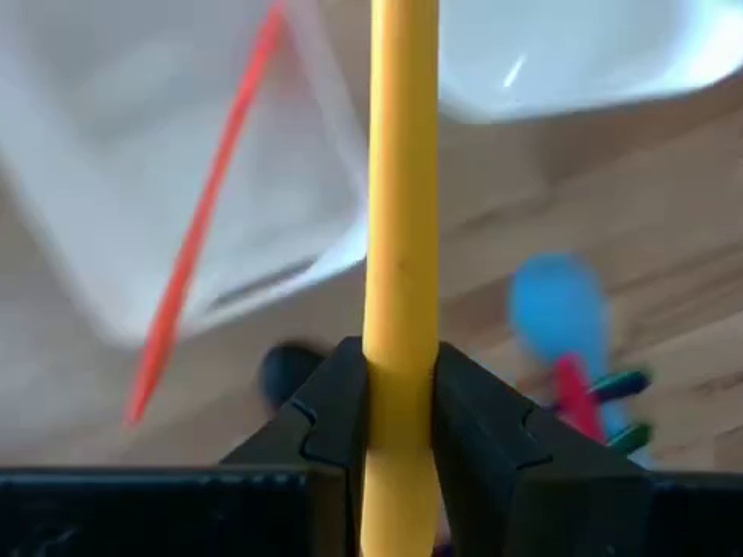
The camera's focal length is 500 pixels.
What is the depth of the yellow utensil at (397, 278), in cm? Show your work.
Physical span ≈ 1.3 cm
Opposite edges: (366, 278), (437, 278)
Span in the image = 437 - 366 = 71 px
Distance = focal length · physical span / span in the image = 500 · 1.3 / 71 = 9.2 cm
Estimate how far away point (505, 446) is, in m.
0.06
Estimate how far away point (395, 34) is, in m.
0.09
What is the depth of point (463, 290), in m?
0.32
